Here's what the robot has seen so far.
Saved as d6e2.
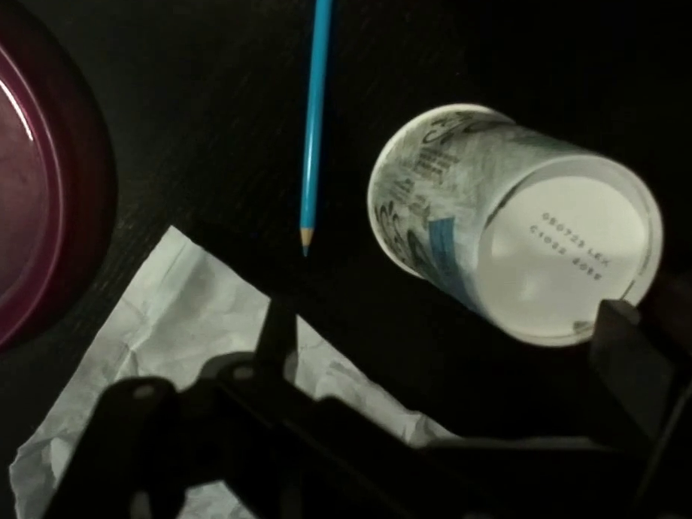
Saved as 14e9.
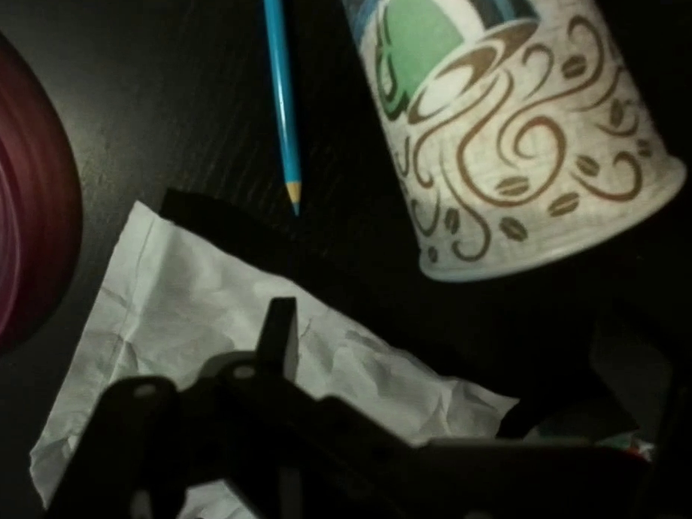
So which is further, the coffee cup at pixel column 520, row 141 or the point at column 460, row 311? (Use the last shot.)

the point at column 460, row 311

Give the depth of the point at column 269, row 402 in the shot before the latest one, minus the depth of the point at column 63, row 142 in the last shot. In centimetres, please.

-12.0 centimetres

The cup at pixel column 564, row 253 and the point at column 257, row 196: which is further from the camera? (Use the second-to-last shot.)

the point at column 257, row 196

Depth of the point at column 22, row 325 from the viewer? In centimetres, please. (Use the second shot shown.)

23.9 centimetres

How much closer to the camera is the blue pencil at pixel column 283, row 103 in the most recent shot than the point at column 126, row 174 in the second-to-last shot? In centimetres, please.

4.3 centimetres

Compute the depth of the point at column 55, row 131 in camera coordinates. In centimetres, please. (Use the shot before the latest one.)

22.7 centimetres

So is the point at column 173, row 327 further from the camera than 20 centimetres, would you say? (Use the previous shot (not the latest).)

yep

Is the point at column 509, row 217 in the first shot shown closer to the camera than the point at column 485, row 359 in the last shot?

yep

